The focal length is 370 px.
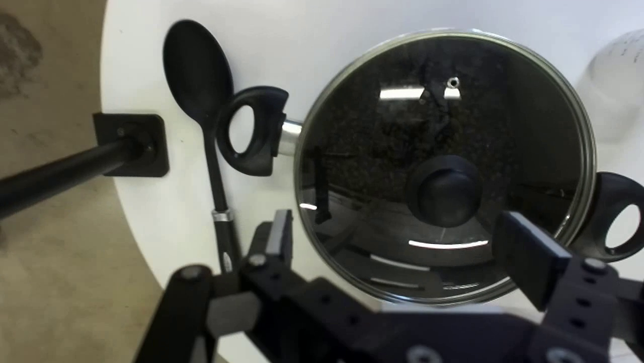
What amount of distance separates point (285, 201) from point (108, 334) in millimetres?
1378

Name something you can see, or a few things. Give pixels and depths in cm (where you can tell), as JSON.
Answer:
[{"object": "ladle", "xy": [200, 85], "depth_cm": 39.1}, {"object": "round clear glass lid", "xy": [432, 136]}, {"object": "dark rounded knob", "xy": [449, 197], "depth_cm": 27.2}]

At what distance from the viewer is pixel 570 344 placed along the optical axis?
76mm

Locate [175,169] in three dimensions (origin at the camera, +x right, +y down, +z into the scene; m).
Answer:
(-0.181, -0.016, 0.453)

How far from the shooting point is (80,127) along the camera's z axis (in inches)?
47.22

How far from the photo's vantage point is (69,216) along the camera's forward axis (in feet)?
4.26

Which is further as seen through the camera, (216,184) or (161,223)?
(161,223)

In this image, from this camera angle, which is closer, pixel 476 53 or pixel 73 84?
pixel 476 53

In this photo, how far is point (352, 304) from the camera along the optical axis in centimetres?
9.0

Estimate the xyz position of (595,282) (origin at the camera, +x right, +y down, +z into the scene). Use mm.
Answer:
(78, 29, 106)

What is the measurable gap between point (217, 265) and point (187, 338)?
16.80 inches

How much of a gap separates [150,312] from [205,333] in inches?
59.35

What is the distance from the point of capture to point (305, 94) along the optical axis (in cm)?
41.4

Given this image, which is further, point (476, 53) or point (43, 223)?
point (43, 223)

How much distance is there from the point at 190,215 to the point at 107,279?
1.13 metres

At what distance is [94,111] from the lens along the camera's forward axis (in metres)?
1.18

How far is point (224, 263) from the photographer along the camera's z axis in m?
0.46

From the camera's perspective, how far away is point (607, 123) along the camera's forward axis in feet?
1.31
